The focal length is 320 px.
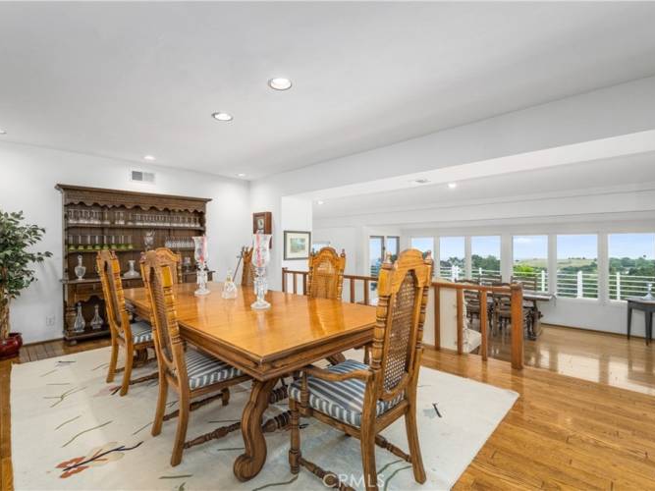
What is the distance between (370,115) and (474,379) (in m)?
2.56

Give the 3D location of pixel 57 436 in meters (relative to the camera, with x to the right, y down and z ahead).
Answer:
(-1.74, 1.23, 2.01)

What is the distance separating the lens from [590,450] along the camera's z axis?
2.00 metres

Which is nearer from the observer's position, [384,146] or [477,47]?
[477,47]

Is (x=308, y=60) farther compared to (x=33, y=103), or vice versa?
(x=33, y=103)

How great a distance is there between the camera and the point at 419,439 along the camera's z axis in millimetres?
2060

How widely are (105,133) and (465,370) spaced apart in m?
4.42

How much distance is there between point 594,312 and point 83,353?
9180 mm

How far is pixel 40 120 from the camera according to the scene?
3021mm

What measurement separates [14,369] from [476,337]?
5.62 m

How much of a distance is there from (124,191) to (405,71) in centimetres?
401

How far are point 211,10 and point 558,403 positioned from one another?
3464 mm

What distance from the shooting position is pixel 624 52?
83.5 inches

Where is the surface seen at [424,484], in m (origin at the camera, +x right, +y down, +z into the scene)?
(0.48, 1.20, 1.66)

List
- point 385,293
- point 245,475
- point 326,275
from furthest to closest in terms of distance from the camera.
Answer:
point 326,275, point 245,475, point 385,293

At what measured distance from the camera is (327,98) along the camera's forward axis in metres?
2.68

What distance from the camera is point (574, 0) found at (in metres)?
1.65

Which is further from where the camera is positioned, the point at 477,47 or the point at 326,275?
the point at 326,275

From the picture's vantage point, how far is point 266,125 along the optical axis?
3.24 m

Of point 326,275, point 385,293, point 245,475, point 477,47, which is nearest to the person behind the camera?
point 385,293

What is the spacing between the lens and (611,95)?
102 inches

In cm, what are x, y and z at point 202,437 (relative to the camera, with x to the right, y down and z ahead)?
(-73, 112, 186)

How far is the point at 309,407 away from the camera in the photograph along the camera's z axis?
1.63 meters
